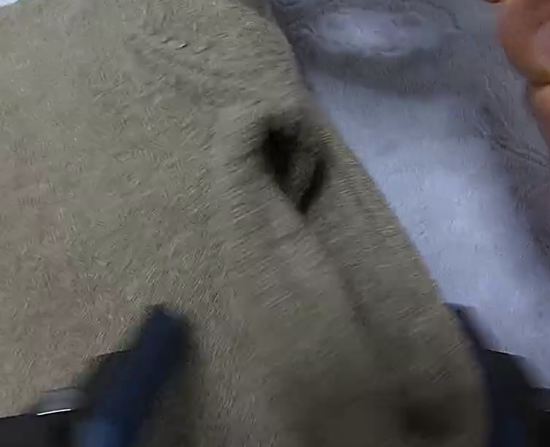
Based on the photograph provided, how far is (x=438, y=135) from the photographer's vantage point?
15.1 cm

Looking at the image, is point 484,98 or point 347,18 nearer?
point 484,98

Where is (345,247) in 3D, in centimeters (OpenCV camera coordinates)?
(2.0, 0.7, 12.7)

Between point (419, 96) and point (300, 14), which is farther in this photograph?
point (300, 14)

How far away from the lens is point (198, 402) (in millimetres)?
112

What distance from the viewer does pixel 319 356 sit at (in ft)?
0.374

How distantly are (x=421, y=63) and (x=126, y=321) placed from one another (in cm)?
14.0

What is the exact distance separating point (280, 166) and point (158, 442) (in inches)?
3.39

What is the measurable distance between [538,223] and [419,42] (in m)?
0.085

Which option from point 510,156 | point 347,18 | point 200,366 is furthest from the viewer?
point 347,18

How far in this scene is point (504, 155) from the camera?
0.142 metres

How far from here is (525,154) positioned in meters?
0.140

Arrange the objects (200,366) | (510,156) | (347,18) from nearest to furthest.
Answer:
(200,366)
(510,156)
(347,18)

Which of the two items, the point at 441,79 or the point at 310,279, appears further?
the point at 441,79

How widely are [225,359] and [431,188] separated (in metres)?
0.087

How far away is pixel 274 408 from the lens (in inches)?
4.38

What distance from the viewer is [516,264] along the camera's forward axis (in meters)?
0.130

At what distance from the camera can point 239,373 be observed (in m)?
0.116

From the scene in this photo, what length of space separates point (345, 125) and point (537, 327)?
9.8 cm

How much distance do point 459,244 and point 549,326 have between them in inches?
1.62

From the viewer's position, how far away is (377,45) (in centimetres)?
16.7

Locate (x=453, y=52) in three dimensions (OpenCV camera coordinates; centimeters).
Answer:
(7.0, -6.7, 15.9)

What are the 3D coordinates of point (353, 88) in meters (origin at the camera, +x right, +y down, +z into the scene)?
(0.029, -0.051, 0.164)
